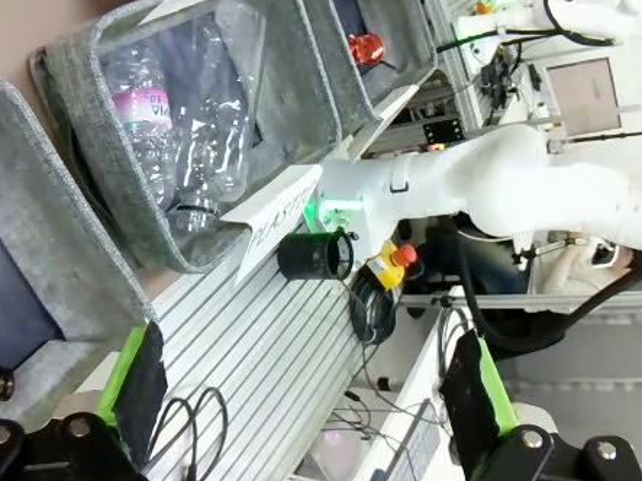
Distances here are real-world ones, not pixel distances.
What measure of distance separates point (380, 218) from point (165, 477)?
0.557 m

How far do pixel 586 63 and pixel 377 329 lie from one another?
1.525 metres

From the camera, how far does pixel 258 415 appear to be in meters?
0.814

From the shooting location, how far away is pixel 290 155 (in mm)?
621

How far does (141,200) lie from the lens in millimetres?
378

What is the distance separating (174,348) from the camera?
2.218 feet

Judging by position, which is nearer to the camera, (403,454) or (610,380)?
(403,454)

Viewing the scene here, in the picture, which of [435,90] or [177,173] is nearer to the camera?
[177,173]

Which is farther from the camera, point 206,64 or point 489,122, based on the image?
point 489,122

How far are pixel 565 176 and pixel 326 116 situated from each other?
1.243 feet

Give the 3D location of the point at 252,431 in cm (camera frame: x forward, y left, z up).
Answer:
(79.8, 10.4, -30.5)

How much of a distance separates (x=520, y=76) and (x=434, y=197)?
1.687 m

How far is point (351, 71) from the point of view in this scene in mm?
630

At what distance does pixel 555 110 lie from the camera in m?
2.071

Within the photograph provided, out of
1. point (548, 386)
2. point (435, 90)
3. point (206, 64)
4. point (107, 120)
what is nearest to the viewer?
point (107, 120)

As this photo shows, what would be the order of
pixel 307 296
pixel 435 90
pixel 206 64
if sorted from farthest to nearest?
pixel 435 90
pixel 307 296
pixel 206 64

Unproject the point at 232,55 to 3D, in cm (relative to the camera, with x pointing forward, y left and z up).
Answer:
(57.1, 9.9, 21.2)

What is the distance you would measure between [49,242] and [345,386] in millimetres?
786

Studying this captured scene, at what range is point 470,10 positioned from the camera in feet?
6.340

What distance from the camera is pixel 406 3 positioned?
2.639ft

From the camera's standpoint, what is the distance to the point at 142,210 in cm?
38.6

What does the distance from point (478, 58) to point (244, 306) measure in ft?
4.738

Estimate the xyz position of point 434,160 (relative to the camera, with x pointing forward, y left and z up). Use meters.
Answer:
(0.857, -0.190, 0.132)
